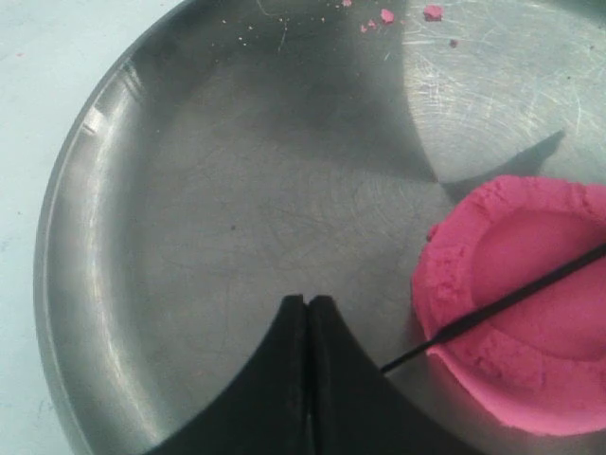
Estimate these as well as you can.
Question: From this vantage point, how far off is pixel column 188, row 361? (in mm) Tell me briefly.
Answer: The camera sees pixel column 188, row 361 at a depth of 139 millimeters.

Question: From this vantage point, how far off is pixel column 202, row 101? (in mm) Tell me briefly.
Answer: The camera sees pixel column 202, row 101 at a depth of 189 millimeters.

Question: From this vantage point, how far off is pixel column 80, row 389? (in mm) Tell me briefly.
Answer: The camera sees pixel column 80, row 389 at a depth of 123 millimeters.

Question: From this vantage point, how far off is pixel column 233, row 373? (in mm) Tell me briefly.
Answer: The camera sees pixel column 233, row 373 at a depth of 136 millimeters.

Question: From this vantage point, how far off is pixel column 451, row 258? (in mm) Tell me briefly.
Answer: The camera sees pixel column 451, row 258 at a depth of 131 millimeters.

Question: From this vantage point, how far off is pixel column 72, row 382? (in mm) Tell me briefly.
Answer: The camera sees pixel column 72, row 382 at a depth of 123 millimeters.

